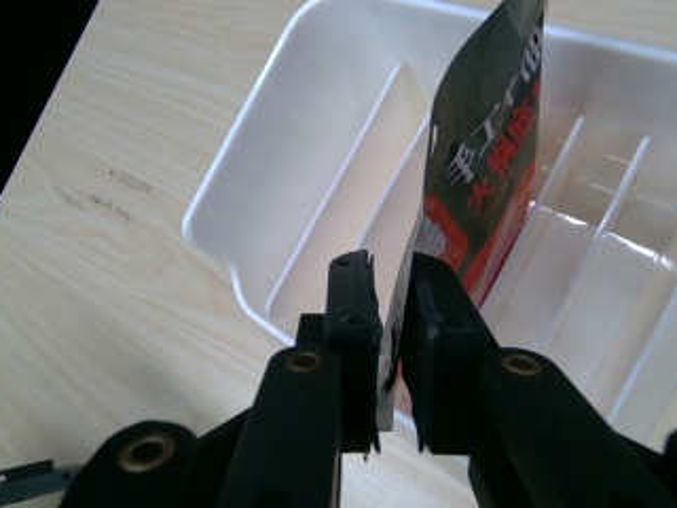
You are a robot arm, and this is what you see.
Which is the closer of the two, the point at (377, 460) or the white divided tray at pixel (242, 159)? The closer one is the white divided tray at pixel (242, 159).
Need depth of the point at (75, 377) from the camera. Give it in millimetres. The point at (75, 377) sits about 321 mm away.
Give me the depth of the point at (536, 223). Give it in millimetres. Its depth is about 221 mm.
